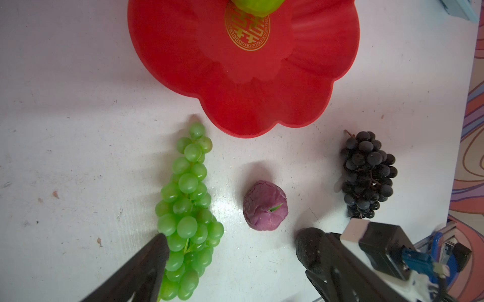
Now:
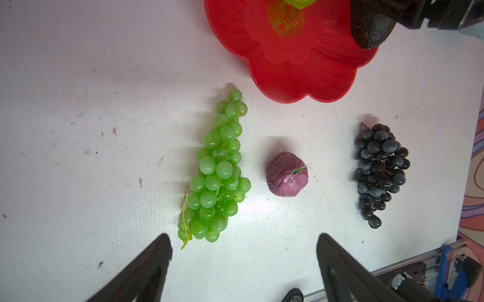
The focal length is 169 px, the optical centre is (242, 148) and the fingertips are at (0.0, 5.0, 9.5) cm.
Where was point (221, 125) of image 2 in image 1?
[180, 172]
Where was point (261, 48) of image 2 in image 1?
[221, 68]
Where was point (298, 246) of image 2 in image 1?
[287, 266]
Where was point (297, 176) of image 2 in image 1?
[275, 213]
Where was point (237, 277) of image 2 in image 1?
out of view
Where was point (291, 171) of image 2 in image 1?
[267, 209]
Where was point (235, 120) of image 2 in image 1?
[199, 161]
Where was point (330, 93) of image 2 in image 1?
[305, 115]
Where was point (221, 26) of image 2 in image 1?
[164, 58]
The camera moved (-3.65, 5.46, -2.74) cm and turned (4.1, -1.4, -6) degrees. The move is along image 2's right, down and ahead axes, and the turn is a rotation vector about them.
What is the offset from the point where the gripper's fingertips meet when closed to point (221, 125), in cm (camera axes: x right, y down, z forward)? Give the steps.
In image 1: (180, 172)
Lens distortion: small
Corrected for the turn = (180, 172) rotated by (-4.1, 1.4, 6) degrees = (181, 178)
Disparity in y = 178 - 125 = 53 px
Pixels from centre = 178 - 148 = 30 px
Depth = (focal length * move down - pixels from centre * move ahead) / disparity = (169 * 5.46 - 30 * (-2.74)) / 53 = (922.74 - (-82.2)) / 53 = 1004.94 / 53 = 19.0 cm
Right of the camera = (x - centre x) * depth / focal length = (221 - 242) * 19.0 / 169 = -2.4 cm
Down from the camera = (y - centre y) * depth / focal length = (125 - 148) * 19.0 / 169 = -2.6 cm
Offset = (right, down, depth) - fingertips = (-2.4, -2.6, 19.0) - (0.0, 5.0, 9.5) = (-2.4, -7.6, 9.5) cm
Between the fingers? no
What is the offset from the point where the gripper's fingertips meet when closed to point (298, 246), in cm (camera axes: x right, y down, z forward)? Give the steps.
In image 1: (287, 266)
Lens distortion: small
Corrected for the turn = (287, 266) rotated by (-4.1, 1.4, 6) degrees = (280, 290)
Disparity in y = 290 - 246 = 44 px
Pixels from centre = 290 - 148 = 142 px
Depth = (focal length * move down - pixels from centre * move ahead) / disparity = (169 * 5.46 - 142 * (-2.74)) / 44 = (922.74 - (-389.08)) / 44 = 1311.82 / 44 = 29.8 cm
Right of the camera: about 9.9 cm
Down from the camera: about 16.1 cm
Offset = (right, down, depth) - fingertips = (9.9, 16.1, 29.8) - (0.0, 5.0, 9.5) = (9.9, 11.1, 20.3) cm
Between the fingers? no
